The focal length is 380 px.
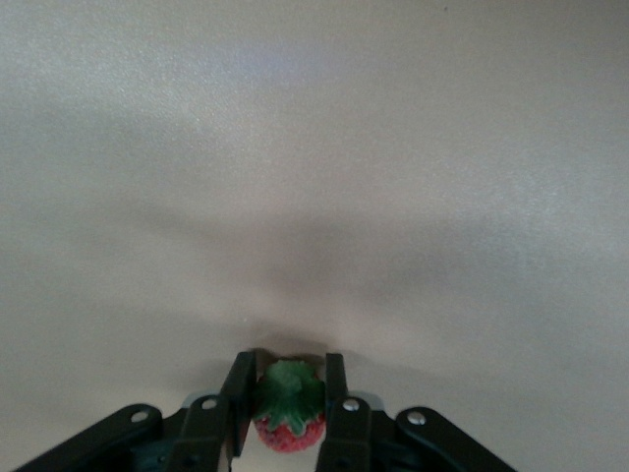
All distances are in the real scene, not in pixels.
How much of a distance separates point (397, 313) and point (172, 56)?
13.1 cm

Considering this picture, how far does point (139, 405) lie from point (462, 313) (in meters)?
0.123

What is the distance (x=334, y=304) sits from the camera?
15.4 centimetres

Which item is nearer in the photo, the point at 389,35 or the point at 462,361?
the point at 389,35

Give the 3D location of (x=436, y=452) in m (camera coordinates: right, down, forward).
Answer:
(0.030, 0.054, 0.095)

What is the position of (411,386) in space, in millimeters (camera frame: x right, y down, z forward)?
(40, 63, 161)

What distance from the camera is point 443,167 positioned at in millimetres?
147

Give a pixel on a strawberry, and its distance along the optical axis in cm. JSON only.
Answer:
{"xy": [288, 419], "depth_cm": 13.9}

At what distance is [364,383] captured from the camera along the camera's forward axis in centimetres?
16.0

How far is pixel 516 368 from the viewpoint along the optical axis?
0.161m

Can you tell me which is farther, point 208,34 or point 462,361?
point 462,361

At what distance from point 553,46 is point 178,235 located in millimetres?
160

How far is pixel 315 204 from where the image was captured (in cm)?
14.8

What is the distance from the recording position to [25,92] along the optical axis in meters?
0.138

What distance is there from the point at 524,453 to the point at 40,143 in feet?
0.779

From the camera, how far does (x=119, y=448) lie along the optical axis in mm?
98

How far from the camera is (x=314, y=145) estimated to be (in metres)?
0.144
